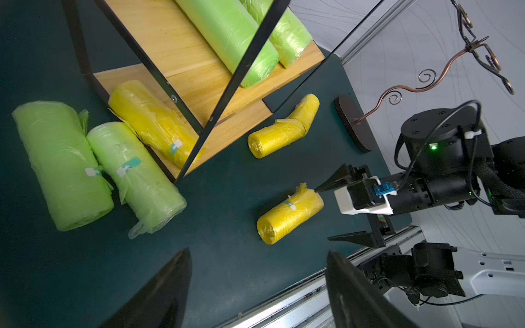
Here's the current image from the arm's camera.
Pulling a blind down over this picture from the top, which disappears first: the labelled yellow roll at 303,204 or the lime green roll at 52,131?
the lime green roll

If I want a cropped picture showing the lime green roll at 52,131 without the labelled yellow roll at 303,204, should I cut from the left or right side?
right

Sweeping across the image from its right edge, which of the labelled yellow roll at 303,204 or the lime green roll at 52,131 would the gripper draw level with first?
the labelled yellow roll

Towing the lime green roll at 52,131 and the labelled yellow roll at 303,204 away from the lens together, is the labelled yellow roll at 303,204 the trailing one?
no

